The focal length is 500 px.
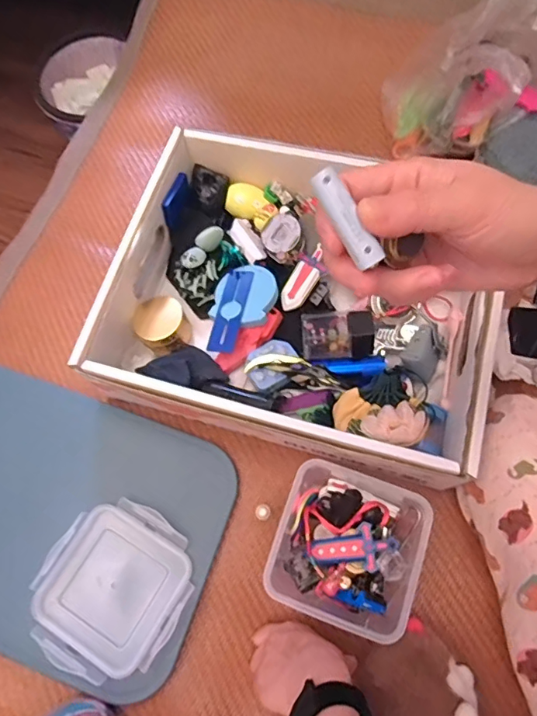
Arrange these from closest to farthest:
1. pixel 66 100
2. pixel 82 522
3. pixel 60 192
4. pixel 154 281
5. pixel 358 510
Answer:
pixel 358 510, pixel 82 522, pixel 154 281, pixel 60 192, pixel 66 100

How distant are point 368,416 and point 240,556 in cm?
19.6

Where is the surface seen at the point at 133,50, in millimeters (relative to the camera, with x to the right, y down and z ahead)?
(-208, -472, 765)

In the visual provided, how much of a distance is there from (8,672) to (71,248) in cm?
48.0

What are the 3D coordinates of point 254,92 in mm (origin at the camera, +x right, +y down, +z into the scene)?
(-20, -384, 718)

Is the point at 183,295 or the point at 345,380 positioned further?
the point at 183,295

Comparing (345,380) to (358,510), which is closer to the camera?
(358,510)

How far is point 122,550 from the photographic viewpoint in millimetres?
505

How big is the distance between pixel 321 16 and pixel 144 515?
714mm

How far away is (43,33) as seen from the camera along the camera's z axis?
4.758 feet

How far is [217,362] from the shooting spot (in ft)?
1.859

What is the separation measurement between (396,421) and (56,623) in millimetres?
383

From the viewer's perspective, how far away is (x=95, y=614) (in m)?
0.489

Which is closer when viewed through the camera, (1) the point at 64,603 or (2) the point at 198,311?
(1) the point at 64,603

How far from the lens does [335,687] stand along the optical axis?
36.0 cm

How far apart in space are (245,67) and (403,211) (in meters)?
0.624

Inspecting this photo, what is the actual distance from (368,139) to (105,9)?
1.154 metres

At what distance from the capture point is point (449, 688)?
0.404m

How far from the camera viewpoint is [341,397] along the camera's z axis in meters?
0.519

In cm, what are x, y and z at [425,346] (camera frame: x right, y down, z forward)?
(16.7, -1.2, 52.9)

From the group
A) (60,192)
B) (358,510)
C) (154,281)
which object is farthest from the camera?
(60,192)

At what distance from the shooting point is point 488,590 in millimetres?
497

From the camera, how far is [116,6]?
1385 mm
